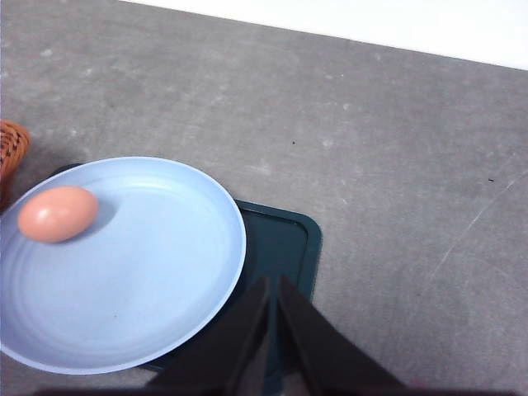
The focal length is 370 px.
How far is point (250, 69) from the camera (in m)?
0.548
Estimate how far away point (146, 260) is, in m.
0.315
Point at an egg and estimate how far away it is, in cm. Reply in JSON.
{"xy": [63, 210], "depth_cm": 29.6}
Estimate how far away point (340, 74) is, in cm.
55.7
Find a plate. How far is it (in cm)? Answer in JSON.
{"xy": [103, 300], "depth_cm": 28.8}
